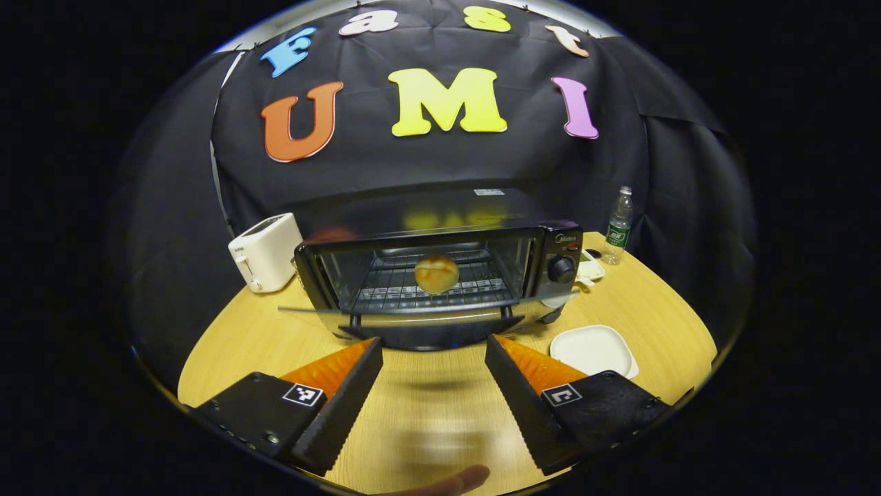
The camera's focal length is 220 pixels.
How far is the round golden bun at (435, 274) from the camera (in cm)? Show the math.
Real size ≈ 6.8 cm
Edge pixels: (414, 274), (459, 274)
Apparent size = 459 − 414 = 45 px
Depth = focal length × real size / apparent size = 220 × 6.8 / 45 = 33.2 cm
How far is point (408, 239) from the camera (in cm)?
21.6
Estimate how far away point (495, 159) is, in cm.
57.4
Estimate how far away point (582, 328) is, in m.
0.287
